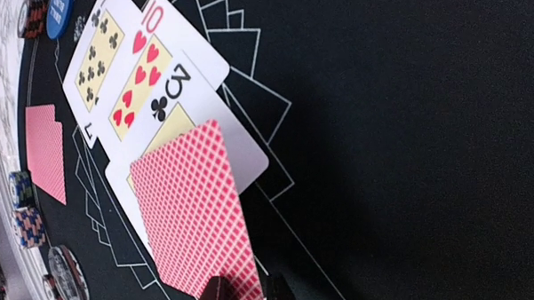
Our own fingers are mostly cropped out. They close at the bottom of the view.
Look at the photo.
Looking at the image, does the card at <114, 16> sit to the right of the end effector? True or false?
False
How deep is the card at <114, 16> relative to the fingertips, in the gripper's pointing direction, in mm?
The approach-axis offset between the TCP and the card at <114, 16> is 107 millimeters.
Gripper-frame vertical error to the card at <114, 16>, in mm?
The up/down offset of the card at <114, 16> from the tool axis, in the tool frame, is 80 millimeters up.
